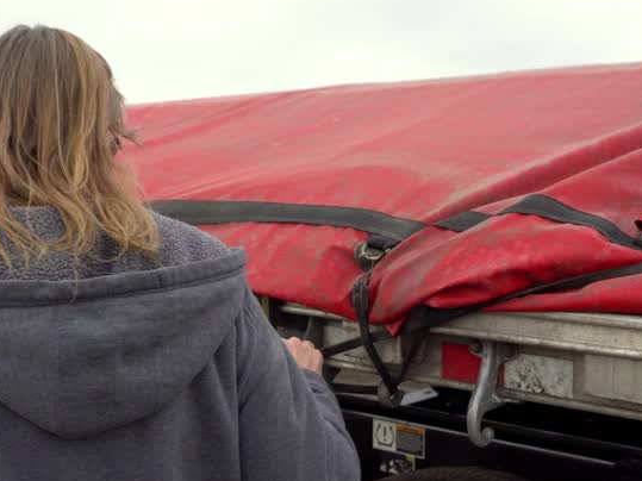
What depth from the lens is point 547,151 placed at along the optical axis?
2643 mm

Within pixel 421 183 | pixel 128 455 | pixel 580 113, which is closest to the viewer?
pixel 128 455

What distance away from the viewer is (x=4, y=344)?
1.27m

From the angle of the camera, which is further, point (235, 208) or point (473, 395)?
point (235, 208)

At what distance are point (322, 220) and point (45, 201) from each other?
108 cm

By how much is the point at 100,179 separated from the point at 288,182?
4.29ft

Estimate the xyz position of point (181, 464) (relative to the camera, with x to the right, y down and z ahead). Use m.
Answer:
(-0.20, 0.32, 1.45)

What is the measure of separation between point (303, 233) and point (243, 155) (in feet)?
3.31

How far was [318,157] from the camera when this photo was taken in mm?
2949

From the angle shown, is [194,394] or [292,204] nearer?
[194,394]

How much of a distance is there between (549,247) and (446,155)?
902mm

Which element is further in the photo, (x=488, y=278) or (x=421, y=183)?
(x=421, y=183)

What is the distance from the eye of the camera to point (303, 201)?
255 centimetres

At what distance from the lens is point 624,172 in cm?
227

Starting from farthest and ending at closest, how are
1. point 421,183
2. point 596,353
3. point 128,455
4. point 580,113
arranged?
point 580,113
point 421,183
point 596,353
point 128,455

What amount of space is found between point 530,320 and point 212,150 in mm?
1857

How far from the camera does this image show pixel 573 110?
3.04 metres

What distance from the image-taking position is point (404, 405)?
2.97 m

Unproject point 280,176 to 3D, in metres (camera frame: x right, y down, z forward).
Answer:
(-0.11, -0.17, 2.79)

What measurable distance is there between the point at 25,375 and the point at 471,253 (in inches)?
37.7

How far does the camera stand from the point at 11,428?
132cm

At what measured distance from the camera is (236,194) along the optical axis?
2.77 m

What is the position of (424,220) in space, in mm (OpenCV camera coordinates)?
(218, -41, 2204)
